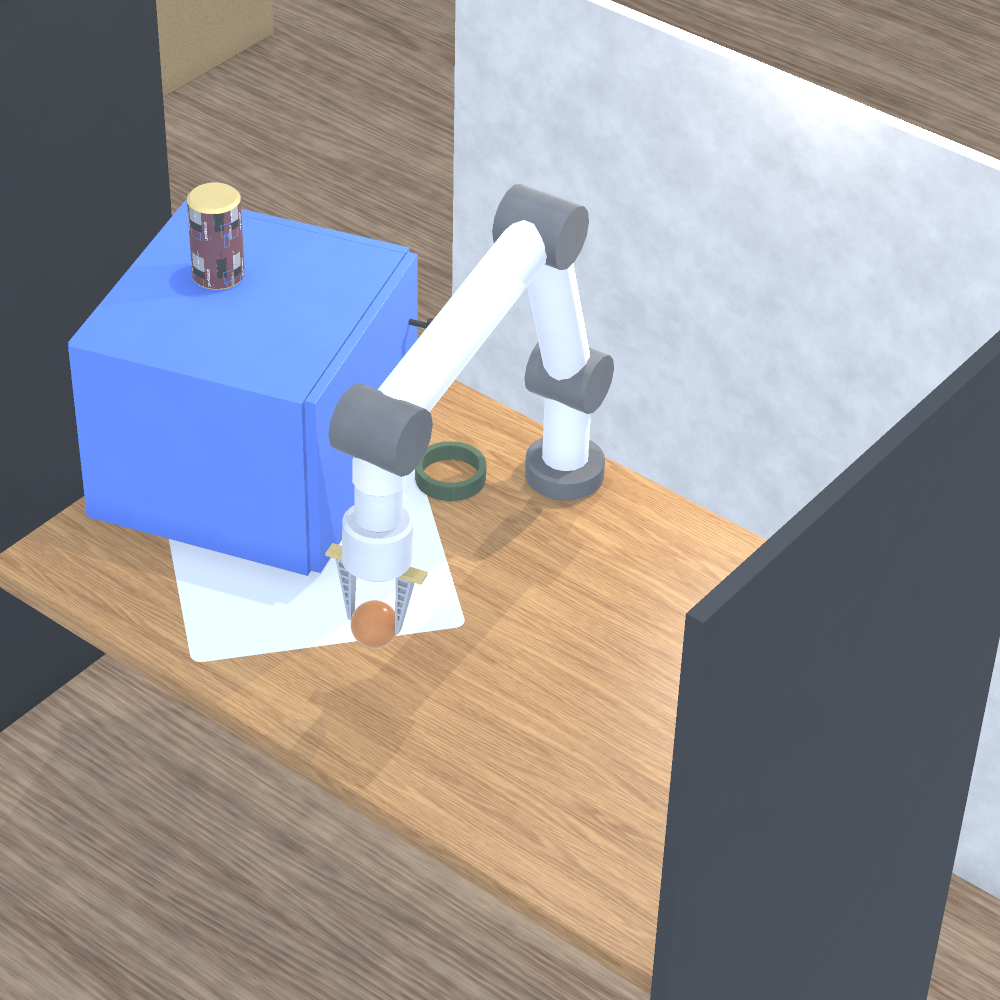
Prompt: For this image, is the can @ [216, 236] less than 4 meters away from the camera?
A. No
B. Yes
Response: B. Yes

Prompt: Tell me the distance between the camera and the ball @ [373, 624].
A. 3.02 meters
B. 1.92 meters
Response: A. 3.02 meters

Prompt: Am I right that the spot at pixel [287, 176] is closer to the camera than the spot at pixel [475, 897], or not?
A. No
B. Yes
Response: A. No

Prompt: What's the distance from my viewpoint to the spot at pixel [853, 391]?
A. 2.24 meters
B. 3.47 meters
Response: B. 3.47 meters

